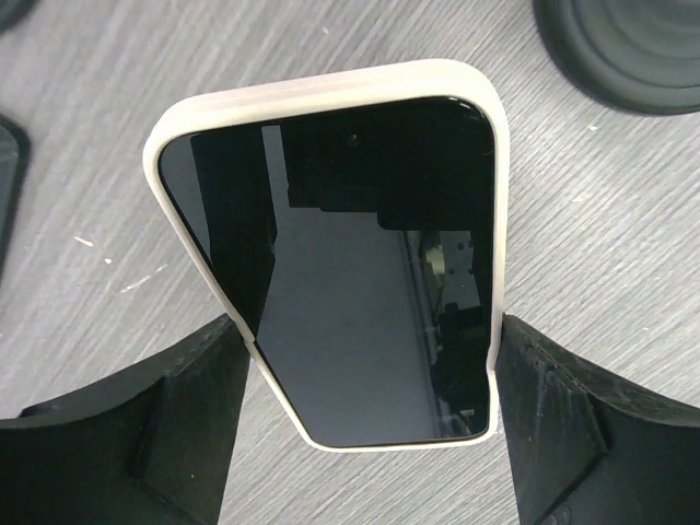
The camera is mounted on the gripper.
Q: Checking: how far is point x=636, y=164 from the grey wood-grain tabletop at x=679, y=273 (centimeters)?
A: 5.8 centimeters
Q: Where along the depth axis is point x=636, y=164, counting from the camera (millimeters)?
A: 205 millimeters
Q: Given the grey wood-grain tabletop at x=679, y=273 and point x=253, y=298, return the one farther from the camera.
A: the grey wood-grain tabletop at x=679, y=273
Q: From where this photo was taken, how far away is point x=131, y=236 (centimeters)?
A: 27.3 centimeters
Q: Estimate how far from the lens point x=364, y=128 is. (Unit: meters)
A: 0.088 meters
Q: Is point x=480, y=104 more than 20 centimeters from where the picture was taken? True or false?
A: false
